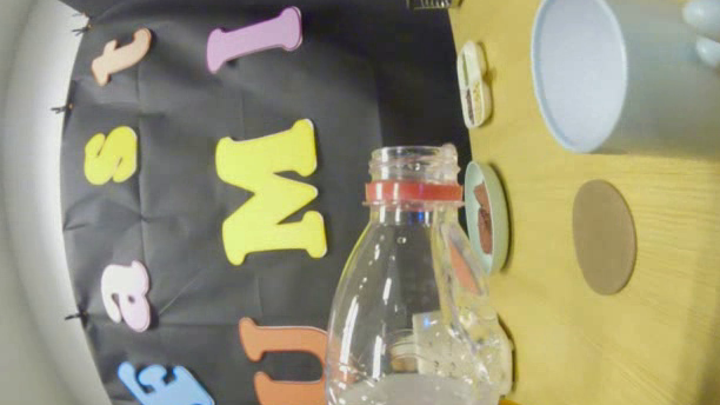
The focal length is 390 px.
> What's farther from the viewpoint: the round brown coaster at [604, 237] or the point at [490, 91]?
point at [490, 91]
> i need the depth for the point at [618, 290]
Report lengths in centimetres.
22.6
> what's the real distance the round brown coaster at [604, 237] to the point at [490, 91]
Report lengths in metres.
0.352
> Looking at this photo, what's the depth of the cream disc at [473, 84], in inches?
22.0
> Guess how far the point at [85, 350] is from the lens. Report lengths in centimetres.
114.9
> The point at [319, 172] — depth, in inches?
35.4
